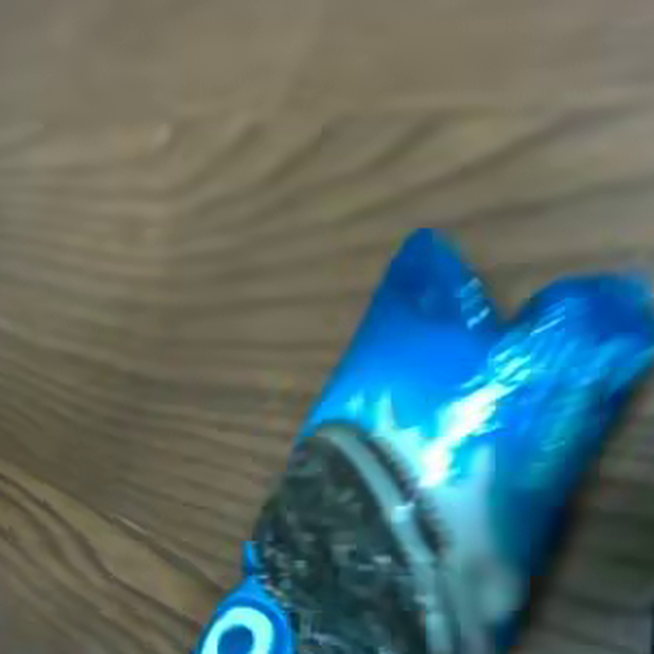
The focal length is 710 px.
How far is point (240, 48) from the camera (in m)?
0.215
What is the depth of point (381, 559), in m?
0.104
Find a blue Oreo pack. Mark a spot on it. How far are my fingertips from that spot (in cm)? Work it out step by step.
Where the fingertips would meet: at (313, 597), depth: about 9.5 cm
Blue Oreo pack: at (357, 637), depth: about 10.4 cm
Ahead = object depth - fingertip depth = 10.4 - 9.5 = 0.9 cm
Right of the fingertips: about 0.6 cm
Down from the fingertips: about 0.9 cm
Straight-line distance = sqrt(ahead^2 + right^2 + down^2) = sqrt(0.9^2 + 0.6^2 + 0.9^2) = 1.4 cm
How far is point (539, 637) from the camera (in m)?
0.120
